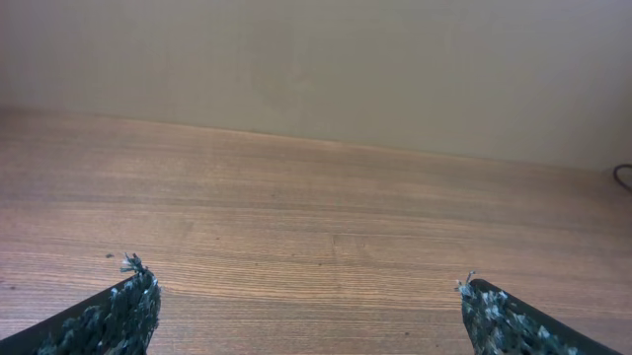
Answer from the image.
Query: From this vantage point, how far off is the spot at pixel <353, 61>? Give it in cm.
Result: Relative to the camera, the spot at pixel <353, 61> sits at a depth of 56.3cm.
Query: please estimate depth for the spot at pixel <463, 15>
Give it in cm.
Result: The estimated depth of the spot at pixel <463, 15> from the camera is 53.4cm.
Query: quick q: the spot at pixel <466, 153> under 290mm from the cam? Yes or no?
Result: no
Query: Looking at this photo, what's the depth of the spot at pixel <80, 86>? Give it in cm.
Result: In camera coordinates, the spot at pixel <80, 86> has a depth of 55.7cm.
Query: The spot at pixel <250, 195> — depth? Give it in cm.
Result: The camera sees the spot at pixel <250, 195> at a depth of 43.2cm.
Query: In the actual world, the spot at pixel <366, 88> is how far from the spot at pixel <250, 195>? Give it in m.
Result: The spot at pixel <366, 88> and the spot at pixel <250, 195> sit about 0.306m from each other.
